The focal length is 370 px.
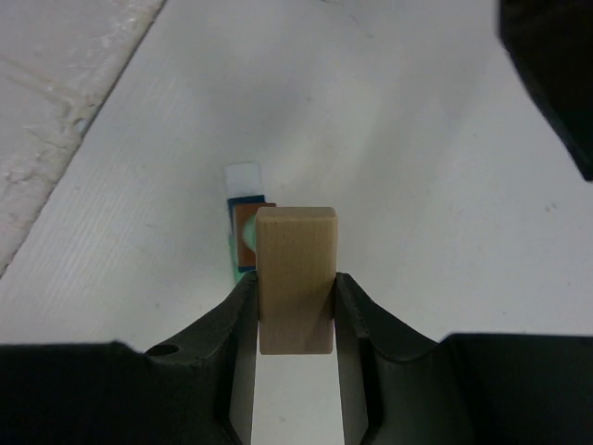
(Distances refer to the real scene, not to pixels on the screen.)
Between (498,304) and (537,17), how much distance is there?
384mm

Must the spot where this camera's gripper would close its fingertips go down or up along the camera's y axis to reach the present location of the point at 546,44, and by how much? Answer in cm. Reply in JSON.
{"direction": "up", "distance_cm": 7.1}

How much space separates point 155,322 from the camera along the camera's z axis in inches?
12.34

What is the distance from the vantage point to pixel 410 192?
1.253 feet

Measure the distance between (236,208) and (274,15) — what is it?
204 mm

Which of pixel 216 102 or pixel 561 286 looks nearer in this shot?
pixel 216 102

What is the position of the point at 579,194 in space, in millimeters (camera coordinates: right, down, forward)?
(341, -42, 445)

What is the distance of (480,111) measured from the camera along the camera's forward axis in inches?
15.91

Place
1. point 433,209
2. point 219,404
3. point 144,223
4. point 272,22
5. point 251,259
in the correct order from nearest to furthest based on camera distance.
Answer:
point 219,404
point 251,259
point 144,223
point 272,22
point 433,209

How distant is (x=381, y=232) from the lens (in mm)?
373

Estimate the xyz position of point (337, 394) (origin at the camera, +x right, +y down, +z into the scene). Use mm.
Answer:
(33, 165, 360)

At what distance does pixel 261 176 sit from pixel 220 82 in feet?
0.296

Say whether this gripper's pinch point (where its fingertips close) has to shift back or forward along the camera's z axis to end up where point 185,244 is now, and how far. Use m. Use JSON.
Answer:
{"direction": "forward", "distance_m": 0.170}

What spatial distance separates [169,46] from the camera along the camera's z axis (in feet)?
1.025

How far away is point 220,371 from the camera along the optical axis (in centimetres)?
7.2

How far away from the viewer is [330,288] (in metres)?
0.140

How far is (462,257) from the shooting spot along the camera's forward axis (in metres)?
0.401

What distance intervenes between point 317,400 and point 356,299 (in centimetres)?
28.5

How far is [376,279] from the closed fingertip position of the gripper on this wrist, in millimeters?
238

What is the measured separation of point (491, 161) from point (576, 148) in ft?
0.986

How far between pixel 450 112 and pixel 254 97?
214 millimetres

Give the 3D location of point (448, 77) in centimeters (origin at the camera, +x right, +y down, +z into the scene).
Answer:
(15.8, -16.4, 39.3)

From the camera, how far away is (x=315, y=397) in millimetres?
354

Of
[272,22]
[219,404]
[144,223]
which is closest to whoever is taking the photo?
[219,404]

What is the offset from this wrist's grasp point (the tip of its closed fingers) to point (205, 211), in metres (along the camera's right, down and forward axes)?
(-0.086, -0.033, 0.174)

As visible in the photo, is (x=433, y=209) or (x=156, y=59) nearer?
(x=156, y=59)
